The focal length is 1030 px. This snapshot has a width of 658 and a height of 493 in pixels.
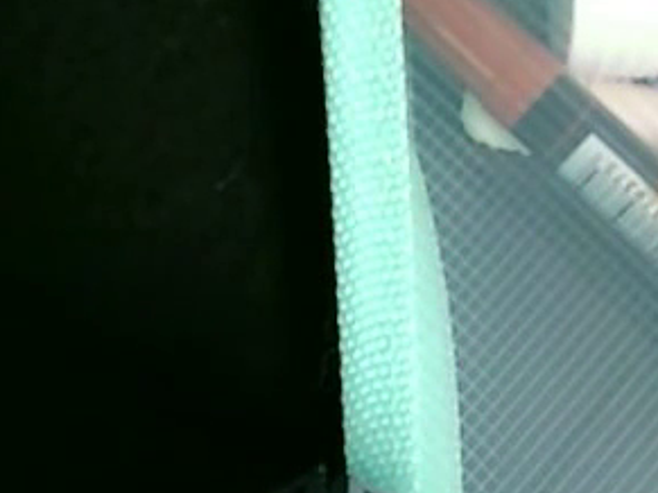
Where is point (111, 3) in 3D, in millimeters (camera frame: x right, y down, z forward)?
(-32, -36, 159)

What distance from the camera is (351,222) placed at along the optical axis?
13.9cm

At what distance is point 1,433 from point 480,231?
0.078 meters

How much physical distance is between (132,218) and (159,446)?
3.5 cm

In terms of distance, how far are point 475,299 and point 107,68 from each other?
6.4cm

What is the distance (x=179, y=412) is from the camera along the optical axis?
0.516 ft

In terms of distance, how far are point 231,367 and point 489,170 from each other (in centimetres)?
4.9

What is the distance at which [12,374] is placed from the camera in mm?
158

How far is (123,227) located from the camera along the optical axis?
6.23 inches

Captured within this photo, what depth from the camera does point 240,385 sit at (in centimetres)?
15.8

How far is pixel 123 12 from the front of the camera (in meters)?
0.159

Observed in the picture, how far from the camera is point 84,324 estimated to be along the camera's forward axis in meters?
0.158

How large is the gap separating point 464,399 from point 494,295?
0.64 inches

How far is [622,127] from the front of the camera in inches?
5.86

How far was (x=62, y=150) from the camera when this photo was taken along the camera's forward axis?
0.159 metres

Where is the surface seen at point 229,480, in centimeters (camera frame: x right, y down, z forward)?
(-1.5, 3.6, 15.8)

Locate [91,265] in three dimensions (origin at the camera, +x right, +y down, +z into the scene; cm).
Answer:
(-3.6, 0.3, 15.8)
